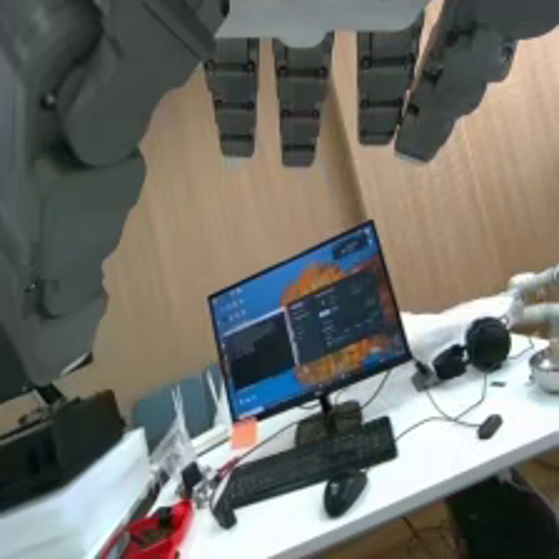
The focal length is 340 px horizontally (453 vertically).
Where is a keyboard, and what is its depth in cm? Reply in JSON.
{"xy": [373, 442], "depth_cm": 79.4}
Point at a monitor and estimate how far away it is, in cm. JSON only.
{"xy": [320, 320], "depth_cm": 101.6}
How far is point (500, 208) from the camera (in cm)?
254.0
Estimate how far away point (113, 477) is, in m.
1.06
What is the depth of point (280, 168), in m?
2.81
